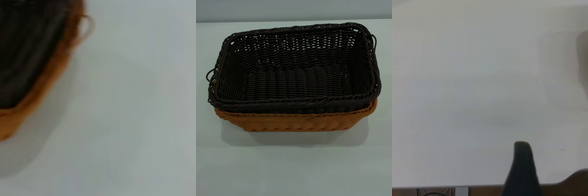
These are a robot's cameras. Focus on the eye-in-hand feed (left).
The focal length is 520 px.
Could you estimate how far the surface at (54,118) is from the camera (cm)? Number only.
54.6
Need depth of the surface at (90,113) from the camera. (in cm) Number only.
55.6
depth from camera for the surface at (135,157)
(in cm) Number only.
53.4
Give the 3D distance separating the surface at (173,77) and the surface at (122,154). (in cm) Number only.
12.0
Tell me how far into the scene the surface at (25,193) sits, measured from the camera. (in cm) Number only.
49.5
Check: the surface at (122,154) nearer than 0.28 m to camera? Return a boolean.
False
